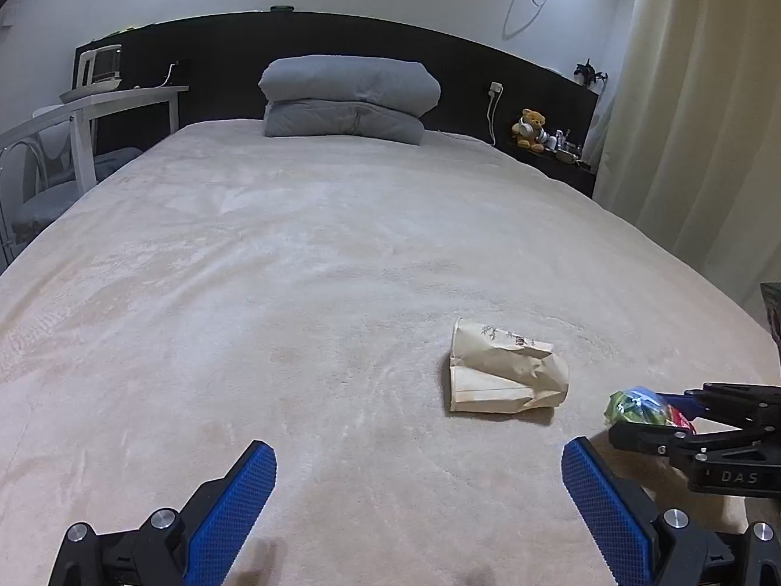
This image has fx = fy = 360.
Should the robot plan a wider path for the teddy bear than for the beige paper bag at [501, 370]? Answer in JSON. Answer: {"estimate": "yes"}
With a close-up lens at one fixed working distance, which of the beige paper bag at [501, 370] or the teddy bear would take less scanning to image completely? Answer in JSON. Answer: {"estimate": "the beige paper bag"}
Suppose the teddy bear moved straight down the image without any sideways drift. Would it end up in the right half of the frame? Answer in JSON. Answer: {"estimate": "yes"}
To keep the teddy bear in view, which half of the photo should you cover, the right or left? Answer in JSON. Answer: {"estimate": "left"}
